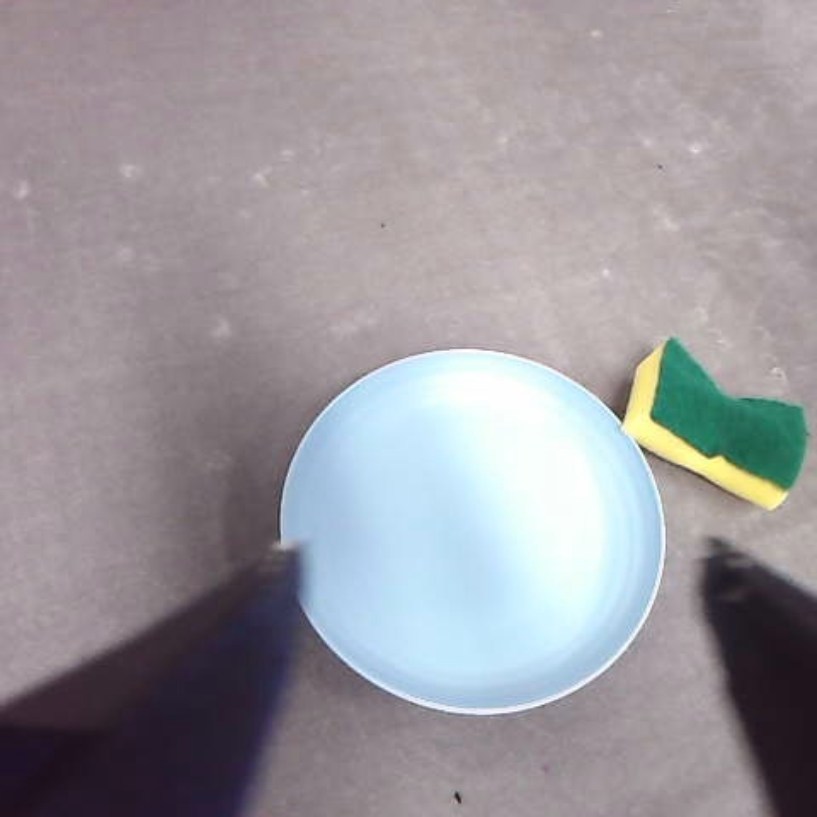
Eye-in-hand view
<question>From the camera's perspective, does the hand sit right or left of the plate at (474, 502)?</question>
<answer>right</answer>
<question>With a reach of 61 centimetres from the fingertips, would the gripper be unable to touch the sponge at (746, 443) without moving the arm? True or false?</question>
<answer>false</answer>
<question>Does pushing the gripper 10 centimetres ahead make its fingertips undershoot the plate at (474, 502)? True or false?</question>
<answer>true</answer>
